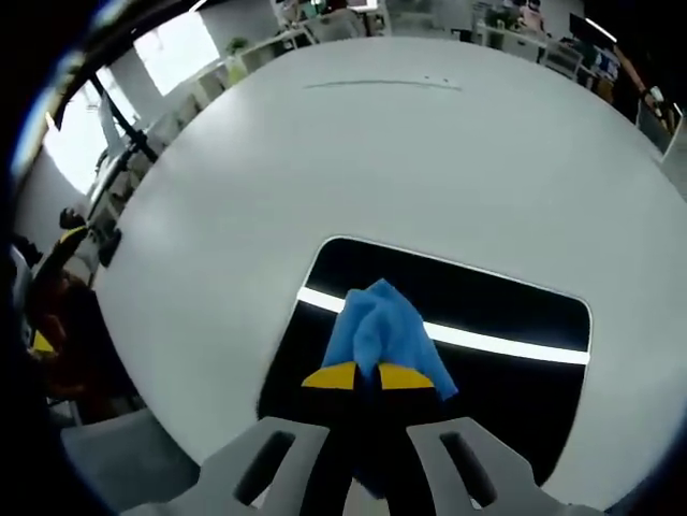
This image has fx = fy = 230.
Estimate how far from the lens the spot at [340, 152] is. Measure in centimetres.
22.4 cm.
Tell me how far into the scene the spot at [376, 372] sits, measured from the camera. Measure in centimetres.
10.2 cm.
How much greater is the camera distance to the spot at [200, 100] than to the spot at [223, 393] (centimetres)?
258.4 cm.
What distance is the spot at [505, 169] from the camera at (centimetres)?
18.1 cm.
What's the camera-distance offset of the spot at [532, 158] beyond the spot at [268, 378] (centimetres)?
4.4 cm.
